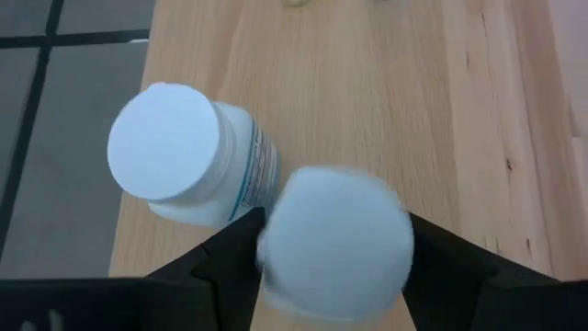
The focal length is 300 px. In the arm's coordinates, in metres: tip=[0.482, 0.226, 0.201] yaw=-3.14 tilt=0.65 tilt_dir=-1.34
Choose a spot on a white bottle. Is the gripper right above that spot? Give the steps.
White bottle: pixel (335, 245)
Going straight down, the gripper lands at: (324, 220)
Gap right in the picture ≈ 0.005 m
Gap up in the picture ≈ -0.010 m
Picture right, in the arm's axes = (cos(yaw), sin(yaw)) = (cos(-3.14), sin(-3.14)) = (-1.000, -0.002)
Picture up, in the arm's axes = (-sin(yaw), cos(yaw)) = (0.002, -1.000)
Move = gap right * picture right + gap up * picture up = 0.005 * (-1.000, -0.002) + (-0.010) * (0.002, -1.000) = (-0.005, 0.010) m
Goal = tip + move = (0.482, 0.226) + (-0.005, 0.010) = (0.477, 0.236) m
Length of the move = sqrt((-0.005)^2 + 0.010^2) = 0.011 m
Lined up (within 0.02 m)? 0.011 < 0.02, so yes
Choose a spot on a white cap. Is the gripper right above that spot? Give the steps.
White cap: pixel (166, 131)
Going straight down, the gripper lands at: (324, 220)
Gap right in the picture ≈ -0.048 m
Gap up in the picture ≈ 0.026 m
Picture right, in the arm's axes = (cos(yaw), sin(yaw)) = (cos(-3.14), sin(-3.14)) = (-1.000, -0.002)
Picture up, in the arm's axes = (-sin(yaw), cos(yaw)) = (0.002, -1.000)
Move = gap right * picture right + gap up * picture up = -0.048 * (-1.000, -0.002) + 0.026 * (0.002, -1.000) = (0.048, -0.026) m
Goal = tip + move = (0.482, 0.226) + (0.048, -0.026) = (0.530, 0.200) m
Length of the move = sqrt(0.048^2 + (-0.026)^2) = 0.055 m
Lined up (within 0.02 m)? 0.055 >= 0.02, so no
